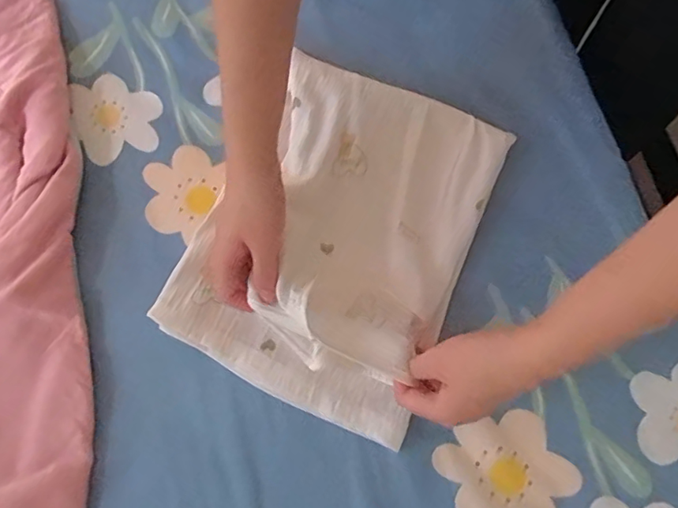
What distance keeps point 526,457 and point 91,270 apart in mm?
390

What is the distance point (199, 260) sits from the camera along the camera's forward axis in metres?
0.438

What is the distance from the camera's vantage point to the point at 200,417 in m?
0.428

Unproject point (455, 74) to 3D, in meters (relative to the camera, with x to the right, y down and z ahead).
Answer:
(0.113, -0.175, 0.520)

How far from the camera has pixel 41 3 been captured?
1.673 ft

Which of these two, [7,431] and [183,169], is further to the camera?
[183,169]

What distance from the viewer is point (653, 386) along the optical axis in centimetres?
43.6

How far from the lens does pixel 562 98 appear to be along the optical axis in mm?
502

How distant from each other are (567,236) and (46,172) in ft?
1.478

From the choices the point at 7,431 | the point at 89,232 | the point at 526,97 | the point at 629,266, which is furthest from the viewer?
the point at 526,97

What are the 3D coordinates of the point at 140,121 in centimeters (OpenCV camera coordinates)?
(-18.8, -12.6, 48.9)

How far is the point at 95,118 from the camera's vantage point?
1.600ft

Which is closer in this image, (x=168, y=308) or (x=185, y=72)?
(x=168, y=308)

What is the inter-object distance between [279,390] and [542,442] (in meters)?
0.211

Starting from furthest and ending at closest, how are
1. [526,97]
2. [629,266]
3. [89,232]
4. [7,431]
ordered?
[526,97], [89,232], [7,431], [629,266]

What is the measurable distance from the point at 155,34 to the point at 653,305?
48.2cm

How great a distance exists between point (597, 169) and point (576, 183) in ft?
0.080

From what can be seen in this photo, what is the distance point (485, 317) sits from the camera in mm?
451

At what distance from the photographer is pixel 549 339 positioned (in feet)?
1.040

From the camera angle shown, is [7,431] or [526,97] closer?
[7,431]

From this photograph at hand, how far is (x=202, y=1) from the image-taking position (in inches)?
21.53

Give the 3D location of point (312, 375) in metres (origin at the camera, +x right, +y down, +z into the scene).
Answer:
(-0.022, 0.099, 0.426)
